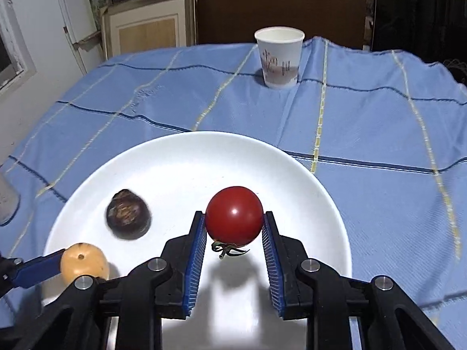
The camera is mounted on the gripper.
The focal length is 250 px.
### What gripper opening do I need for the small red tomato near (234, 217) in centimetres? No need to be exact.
3 centimetres

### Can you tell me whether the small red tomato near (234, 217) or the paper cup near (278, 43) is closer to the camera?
the small red tomato

